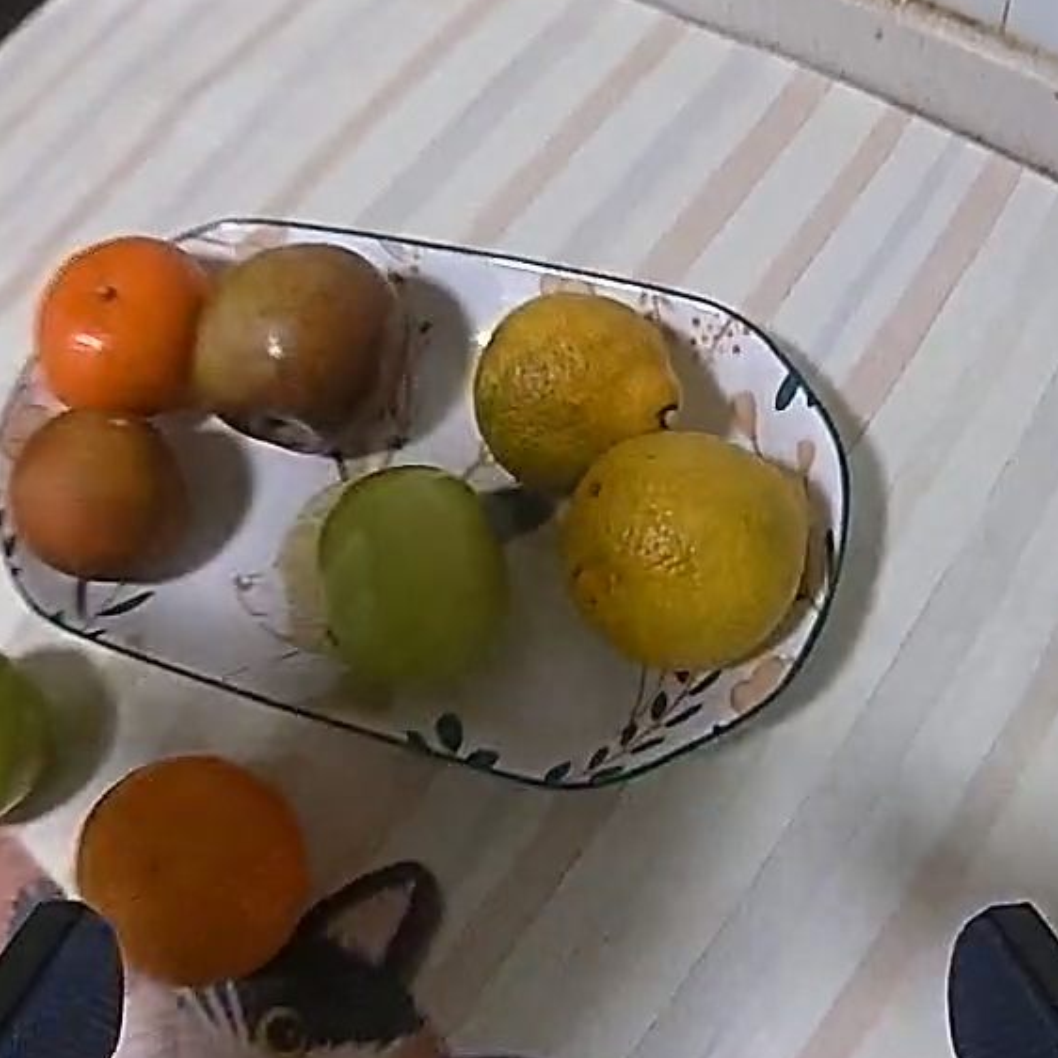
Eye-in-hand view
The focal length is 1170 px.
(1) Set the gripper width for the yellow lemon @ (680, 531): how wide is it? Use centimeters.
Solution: 6.1 cm
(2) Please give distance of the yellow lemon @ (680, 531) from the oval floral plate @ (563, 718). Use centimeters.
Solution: 6.9 cm
